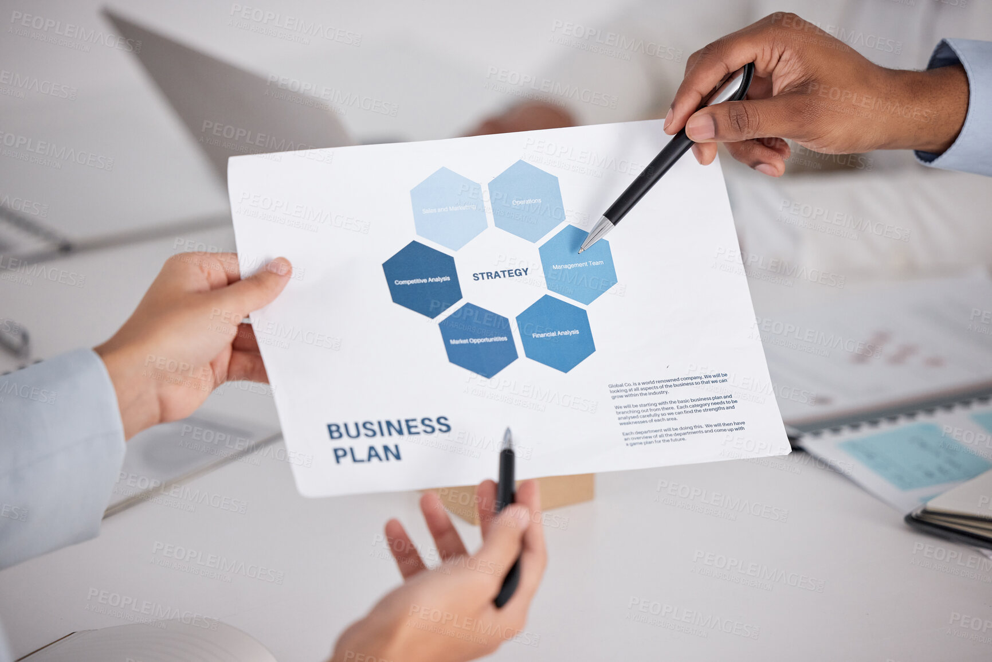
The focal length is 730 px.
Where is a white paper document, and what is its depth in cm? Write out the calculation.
Pixel: (500, 312)
Endpoints: (242, 272), (758, 340)
Size in the image = √((758 − 242)² + (340 − 272)²) = 520 px
Physical size ≈ 30.4 cm
Distance = focal length × physical size ÷ size in the image = 730 × 30.4 ÷ 520 = 42.7 cm
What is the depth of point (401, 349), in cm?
42.7
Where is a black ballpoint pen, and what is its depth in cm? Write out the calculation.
Pixel: (666, 158)
Endpoints: (579, 251), (753, 65)
Size in the image = √((753 − 579)² + (251 − 65)²) = 255 px
Physical size ≈ 14.7 cm
Distance = focal length × physical size ÷ size in the image = 730 × 14.7 ÷ 255 = 42.1 cm
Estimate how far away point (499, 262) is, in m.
0.43
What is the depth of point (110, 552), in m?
0.49
